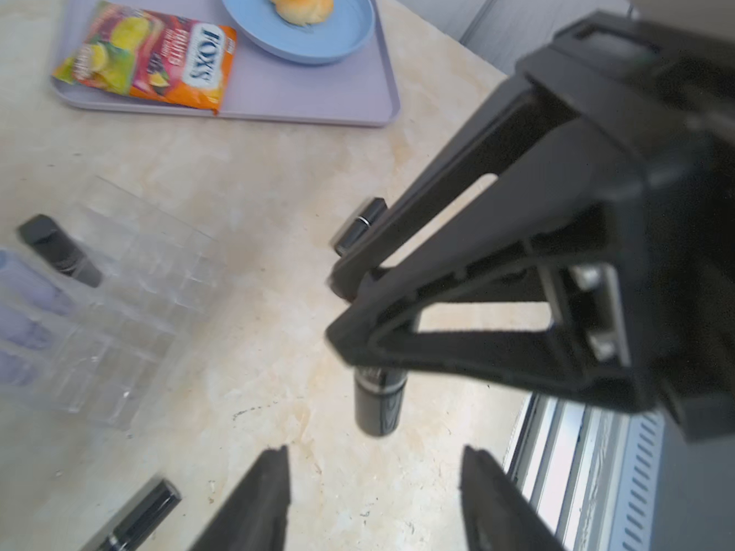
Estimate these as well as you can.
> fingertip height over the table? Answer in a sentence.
To bring its tips level with the table, the hand must descend 9.0 inches.
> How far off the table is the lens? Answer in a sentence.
The camera is 13.1 inches above the table.
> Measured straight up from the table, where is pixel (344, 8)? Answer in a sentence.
Measured up from the table, pixel (344, 8) is at 0.7 inches.
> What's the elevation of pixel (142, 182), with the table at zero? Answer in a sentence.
Pixel (142, 182) is 0.0 inches above the table.
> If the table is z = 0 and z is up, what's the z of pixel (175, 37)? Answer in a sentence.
Relative to the table, the height of pixel (175, 37) is 1.4 inches.
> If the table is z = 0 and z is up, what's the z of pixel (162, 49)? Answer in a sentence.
Pixel (162, 49) is 1.4 inches above the table.
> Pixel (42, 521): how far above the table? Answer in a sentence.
Relative to the table, the height of pixel (42, 521) is 0.0 inches.
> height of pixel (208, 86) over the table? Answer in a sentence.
Measured up from the table, pixel (208, 86) is at 1.2 inches.
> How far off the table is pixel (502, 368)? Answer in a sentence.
Pixel (502, 368) is 9.8 inches above the table.
